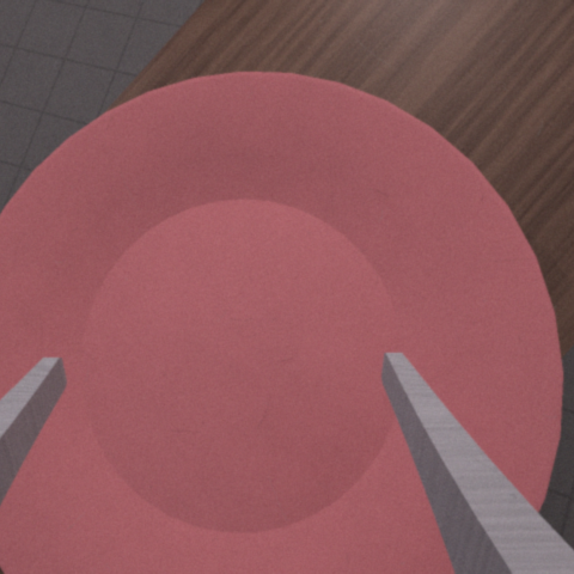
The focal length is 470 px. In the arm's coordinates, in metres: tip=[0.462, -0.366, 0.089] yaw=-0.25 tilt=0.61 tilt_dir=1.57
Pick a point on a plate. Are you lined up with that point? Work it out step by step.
Plate: at (251, 334)
Going straight down, the gripper lands at: (259, 366)
Offset right in the picture ≈ -0.004 m
Offset up in the picture ≈ 0.015 m
Picture right, in the arm's axes = (cos(yaw), sin(yaw)) = (cos(-0.25), sin(-0.25)) = (0.969, -0.247)
Picture up, in the arm's axes = (-sin(yaw), cos(yaw)) = (0.247, 0.969)
Move = offset right × picture right + offset up × picture up = -0.004 × (0.969, -0.247) + 0.015 × (0.247, 0.969) = (0.000, 0.016) m
New position = tip + move = (0.462, -0.366) + (0.000, 0.016) = (0.462, -0.350) m
Distance to move = √(0.000² + 0.016²) = 0.016 m
Lined up (within 0.02 m)? 0.016 < 0.02, so yes
